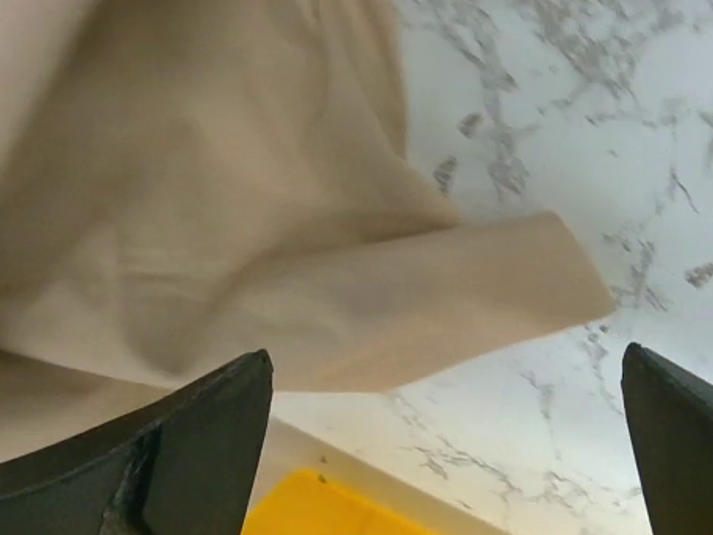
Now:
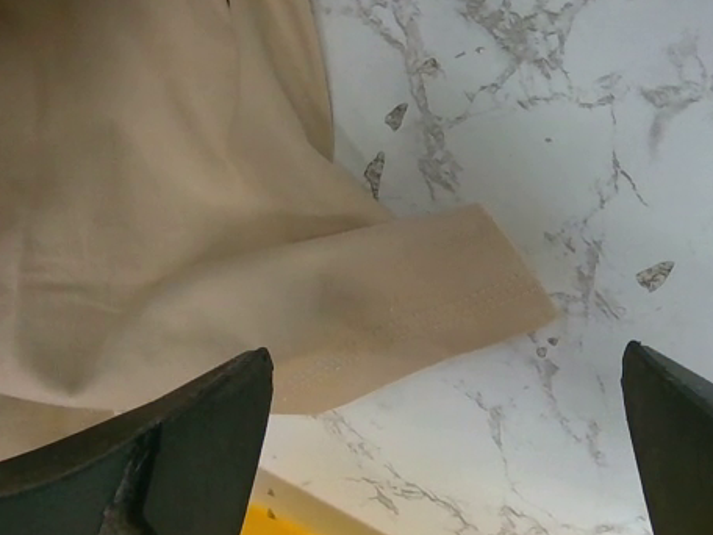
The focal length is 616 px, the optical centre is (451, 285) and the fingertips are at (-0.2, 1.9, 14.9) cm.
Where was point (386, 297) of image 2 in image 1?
[453, 293]
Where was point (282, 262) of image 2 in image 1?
[358, 259]
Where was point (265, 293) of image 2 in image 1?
[342, 287]
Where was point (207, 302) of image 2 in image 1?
[288, 294]
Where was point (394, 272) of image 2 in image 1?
[464, 267]
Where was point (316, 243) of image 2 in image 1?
[391, 244]
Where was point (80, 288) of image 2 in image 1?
[169, 278]
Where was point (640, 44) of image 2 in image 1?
[703, 73]
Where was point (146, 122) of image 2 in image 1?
[227, 124]
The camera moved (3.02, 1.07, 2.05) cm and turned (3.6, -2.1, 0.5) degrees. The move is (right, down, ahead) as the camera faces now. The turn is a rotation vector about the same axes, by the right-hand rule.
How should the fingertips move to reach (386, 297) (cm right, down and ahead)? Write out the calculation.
In image 1: (453, 293)
Lens distortion: small
Corrected for the turn = (453, 293) rotated by (-3.6, 2.1, -0.5) degrees = (476, 332)
Shift in x = 476 - 386 = 90 px
Pixels from centre = 476 - 451 = 25 px
Depth = (focal length * move right - pixels from centre * move ahead) / shift = (616 * 3.02 - 25 * 2.05) / 90 = (1860.32 - 51.25) / 90 = 1809.07 / 90 = 20.1 cm
Right of the camera = (x - centre x) * depth / focal length = (386 - 451) * 20.1 / 616 = -2.1 cm
Down from the camera = (y - centre y) * depth / focal length = (297 - 285) * 20.1 / 616 = 0.4 cm
From the fingertips = (right, down, depth) - fingertips = (-2.1, 0.4, 20.1) - (-0.2, 1.9, 14.9) = (-1.9, -1.5, 5.2) cm
Would the fingertips close on that exact spot? no
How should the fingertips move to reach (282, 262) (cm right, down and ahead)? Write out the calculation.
In image 1: (358, 259)
Lens distortion: small
Corrected for the turn = (358, 259) rotated by (-3.6, 2.1, -0.5) degrees = (381, 298)
Shift in x = 381 - 282 = 99 px
Pixels from centre = 381 - 451 = -70 px
Depth = (focal length * move right - pixels from centre * move ahead) / shift = (616 * 3.02 - (-70) * 2.05) / 99 = (1860.32 - (-143.5)) / 99 = 2003.82 / 99 = 20.2 cm
Right of the camera = (x - centre x) * depth / focal length = (282 - 451) * 20.2 / 616 = -5.5 cm
Down from the camera = (y - centre y) * depth / focal length = (262 - 285) * 20.2 / 616 = -0.8 cm
From the fingertips = (right, down, depth) - fingertips = (-5.5, -0.8, 20.2) - (-0.2, 1.9, 14.9) = (-5.3, -2.7, 5.3) cm
Would the fingertips close on that exact spot? no
